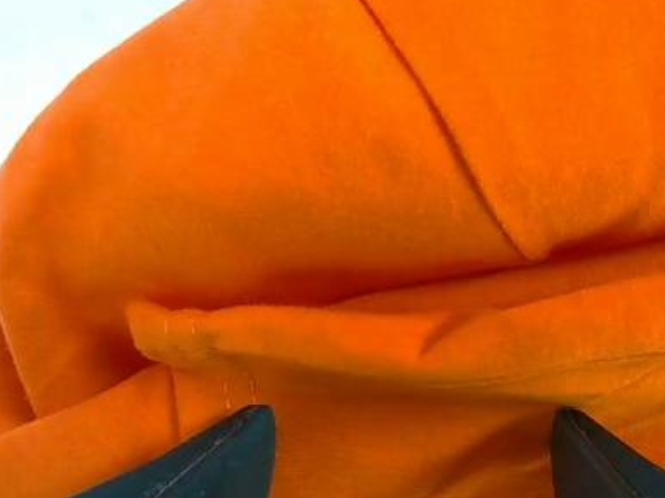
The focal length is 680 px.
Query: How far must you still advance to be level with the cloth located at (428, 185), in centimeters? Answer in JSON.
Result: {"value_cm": 0.8}
